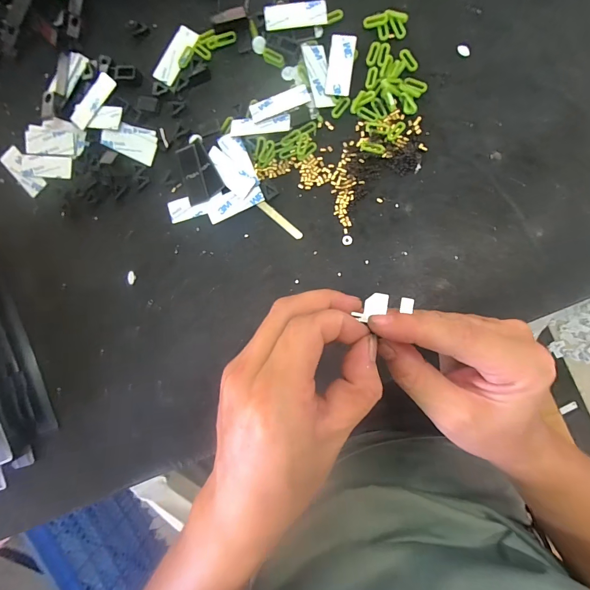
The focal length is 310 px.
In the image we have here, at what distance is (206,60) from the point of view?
27.4cm

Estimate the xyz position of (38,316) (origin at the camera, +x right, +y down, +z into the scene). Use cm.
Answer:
(-24.5, 2.1, 29.6)

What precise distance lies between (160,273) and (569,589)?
1.224ft

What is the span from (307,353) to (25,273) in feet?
0.993

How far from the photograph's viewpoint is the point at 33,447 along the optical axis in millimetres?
295

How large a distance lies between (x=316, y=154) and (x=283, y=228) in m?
0.069

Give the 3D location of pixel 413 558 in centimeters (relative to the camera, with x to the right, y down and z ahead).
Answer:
(9.5, 21.1, 24.8)

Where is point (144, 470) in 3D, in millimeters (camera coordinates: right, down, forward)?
(-140, 163, 287)

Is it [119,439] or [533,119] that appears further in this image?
[119,439]

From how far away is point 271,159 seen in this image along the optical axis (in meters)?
0.269

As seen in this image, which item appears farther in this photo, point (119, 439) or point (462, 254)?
point (119, 439)

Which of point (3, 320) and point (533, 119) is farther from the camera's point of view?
point (3, 320)

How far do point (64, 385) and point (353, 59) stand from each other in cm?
39.3

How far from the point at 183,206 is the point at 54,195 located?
4.93 inches

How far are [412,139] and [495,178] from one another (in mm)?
74

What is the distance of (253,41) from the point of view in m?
0.267

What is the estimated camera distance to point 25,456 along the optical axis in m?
0.293

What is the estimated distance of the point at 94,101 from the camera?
0.903 ft

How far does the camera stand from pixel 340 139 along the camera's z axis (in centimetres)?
26.5

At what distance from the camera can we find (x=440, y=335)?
168 millimetres

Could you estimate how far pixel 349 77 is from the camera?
10.18 inches
